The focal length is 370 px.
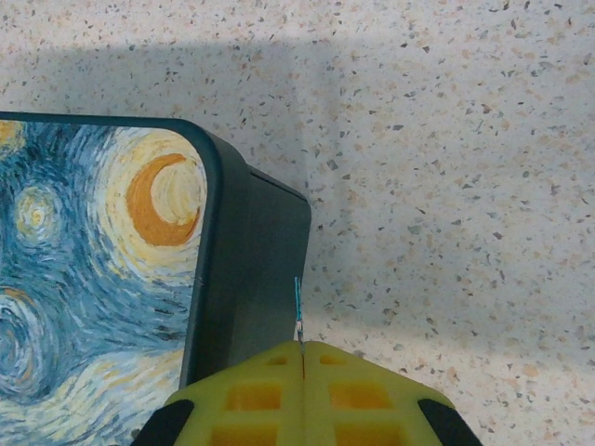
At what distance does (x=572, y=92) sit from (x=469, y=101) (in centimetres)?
3.1

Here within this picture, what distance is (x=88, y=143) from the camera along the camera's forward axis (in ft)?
0.27

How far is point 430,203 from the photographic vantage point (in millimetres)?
132

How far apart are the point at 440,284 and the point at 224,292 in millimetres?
83

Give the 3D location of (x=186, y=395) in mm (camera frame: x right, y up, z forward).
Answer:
(-21, -31, 66)

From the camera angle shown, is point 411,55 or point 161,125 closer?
point 161,125

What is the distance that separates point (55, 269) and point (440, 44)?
0.14m

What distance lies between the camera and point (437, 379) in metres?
0.13

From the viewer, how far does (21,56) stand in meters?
0.20

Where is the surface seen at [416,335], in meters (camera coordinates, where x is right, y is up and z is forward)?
(0.042, -0.039, 0.130)

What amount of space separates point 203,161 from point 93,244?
0.03 metres

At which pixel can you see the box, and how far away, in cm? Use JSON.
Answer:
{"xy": [93, 232], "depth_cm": 8.2}

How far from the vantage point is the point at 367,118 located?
0.14 m

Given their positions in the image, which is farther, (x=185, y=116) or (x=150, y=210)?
(x=185, y=116)

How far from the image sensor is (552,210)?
0.393ft

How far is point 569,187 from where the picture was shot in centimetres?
11.9

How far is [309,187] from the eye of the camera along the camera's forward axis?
14.6cm

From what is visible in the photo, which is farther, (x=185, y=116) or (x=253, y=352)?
(x=185, y=116)
